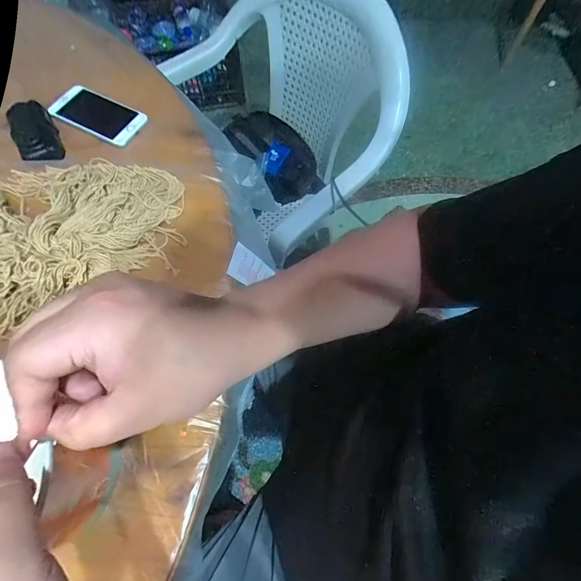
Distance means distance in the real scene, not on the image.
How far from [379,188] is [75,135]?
1.14 m

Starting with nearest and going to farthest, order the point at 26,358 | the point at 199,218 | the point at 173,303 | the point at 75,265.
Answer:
the point at 26,358 < the point at 173,303 < the point at 75,265 < the point at 199,218

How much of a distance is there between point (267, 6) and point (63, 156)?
511mm

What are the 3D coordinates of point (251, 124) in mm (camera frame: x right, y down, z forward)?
(-103, -440, 875)

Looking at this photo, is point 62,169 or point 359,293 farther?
point 62,169

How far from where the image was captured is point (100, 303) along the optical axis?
0.16 meters

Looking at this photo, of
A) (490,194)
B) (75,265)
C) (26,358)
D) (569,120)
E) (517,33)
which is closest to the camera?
(26,358)

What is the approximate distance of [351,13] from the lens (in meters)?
0.56

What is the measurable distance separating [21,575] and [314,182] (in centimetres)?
84.0

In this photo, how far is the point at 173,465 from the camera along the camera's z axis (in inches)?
12.17

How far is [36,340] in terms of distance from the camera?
0.503 feet

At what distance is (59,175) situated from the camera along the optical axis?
414 millimetres

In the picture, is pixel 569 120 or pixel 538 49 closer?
pixel 569 120

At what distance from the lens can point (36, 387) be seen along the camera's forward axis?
0.16 meters

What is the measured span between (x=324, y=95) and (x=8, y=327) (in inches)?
28.70

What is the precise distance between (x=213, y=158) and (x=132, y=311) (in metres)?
0.33

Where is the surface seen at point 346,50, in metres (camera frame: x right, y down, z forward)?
(0.109, -0.466, 0.640)

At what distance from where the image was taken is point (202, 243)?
39.8 cm

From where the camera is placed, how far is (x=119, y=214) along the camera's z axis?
1.269 feet

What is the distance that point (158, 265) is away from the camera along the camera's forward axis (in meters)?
0.39

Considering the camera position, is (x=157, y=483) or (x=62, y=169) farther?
(x=62, y=169)

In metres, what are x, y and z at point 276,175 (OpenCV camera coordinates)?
(-0.037, -0.305, 0.872)

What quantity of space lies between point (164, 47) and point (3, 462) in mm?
1487
